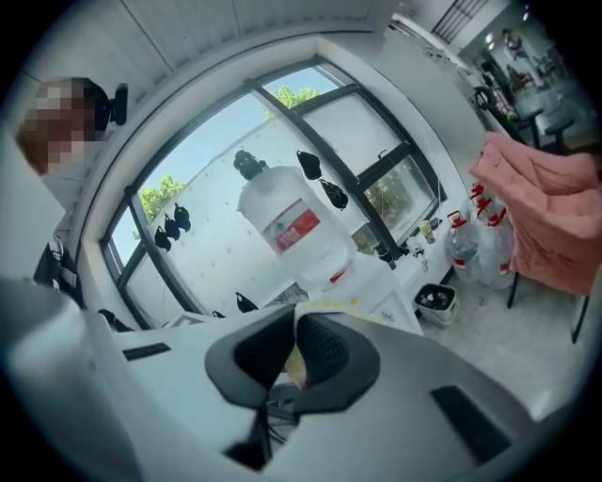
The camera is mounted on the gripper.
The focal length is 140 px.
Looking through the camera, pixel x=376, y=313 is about 40.7 cm away.
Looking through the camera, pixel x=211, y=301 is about 106.6 cm away.
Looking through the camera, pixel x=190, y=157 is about 100.6 cm away.
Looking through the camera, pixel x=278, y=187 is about 42.0 cm away.
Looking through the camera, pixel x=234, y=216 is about 104.9 cm away.
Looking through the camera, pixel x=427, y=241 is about 83.5 cm away.
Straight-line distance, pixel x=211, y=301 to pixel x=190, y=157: 132.1 cm.
